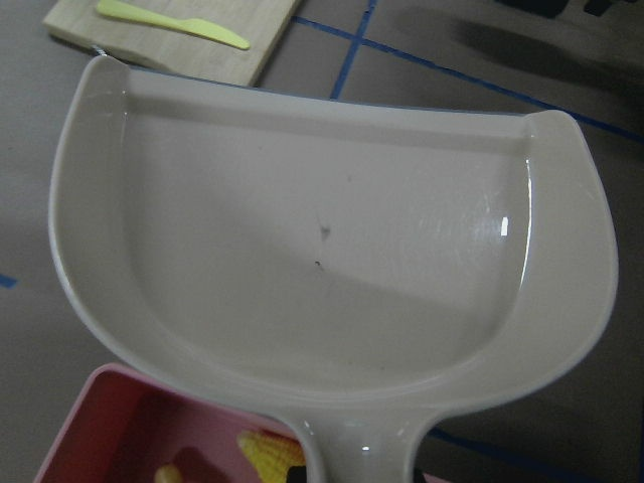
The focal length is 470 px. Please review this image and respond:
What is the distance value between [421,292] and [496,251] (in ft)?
0.15

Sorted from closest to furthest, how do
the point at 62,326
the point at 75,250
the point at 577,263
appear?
the point at 75,250
the point at 577,263
the point at 62,326

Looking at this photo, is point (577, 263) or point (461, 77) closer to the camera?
point (577, 263)

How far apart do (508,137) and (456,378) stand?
13.2cm

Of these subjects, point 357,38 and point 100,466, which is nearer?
point 100,466

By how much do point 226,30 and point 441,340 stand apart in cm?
45.9

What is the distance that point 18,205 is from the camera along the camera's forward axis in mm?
448

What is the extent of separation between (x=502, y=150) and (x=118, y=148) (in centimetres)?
19.5

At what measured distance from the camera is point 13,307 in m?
0.41

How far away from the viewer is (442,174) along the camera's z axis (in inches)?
9.45

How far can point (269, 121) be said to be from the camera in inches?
9.30

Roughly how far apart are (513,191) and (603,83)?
1.537ft

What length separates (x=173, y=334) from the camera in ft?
0.64

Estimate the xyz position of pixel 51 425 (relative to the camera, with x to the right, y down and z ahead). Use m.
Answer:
(-0.224, 0.150, 0.386)

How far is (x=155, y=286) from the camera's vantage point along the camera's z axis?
20.4cm

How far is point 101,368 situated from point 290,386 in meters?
0.18

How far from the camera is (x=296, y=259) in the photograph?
0.724ft

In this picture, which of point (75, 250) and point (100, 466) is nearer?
point (75, 250)

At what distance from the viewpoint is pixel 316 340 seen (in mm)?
205

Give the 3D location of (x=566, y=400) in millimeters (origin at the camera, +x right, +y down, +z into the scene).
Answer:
(230, 148, 441)

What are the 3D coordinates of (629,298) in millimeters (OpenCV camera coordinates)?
(321, 57, 488)

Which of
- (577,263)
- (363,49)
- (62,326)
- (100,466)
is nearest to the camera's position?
(577,263)

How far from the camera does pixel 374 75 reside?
55.3 cm
